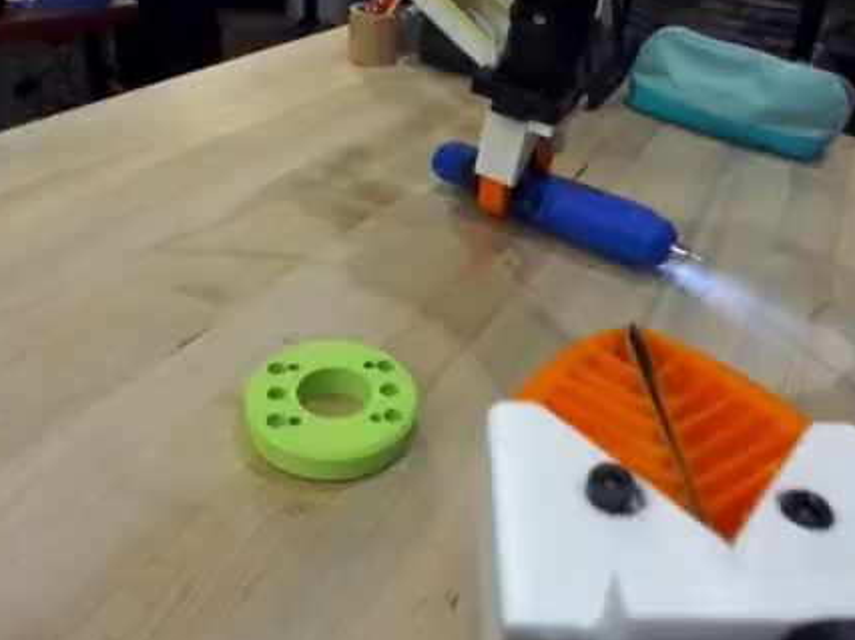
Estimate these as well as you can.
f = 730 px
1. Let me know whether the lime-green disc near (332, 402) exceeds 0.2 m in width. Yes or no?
No
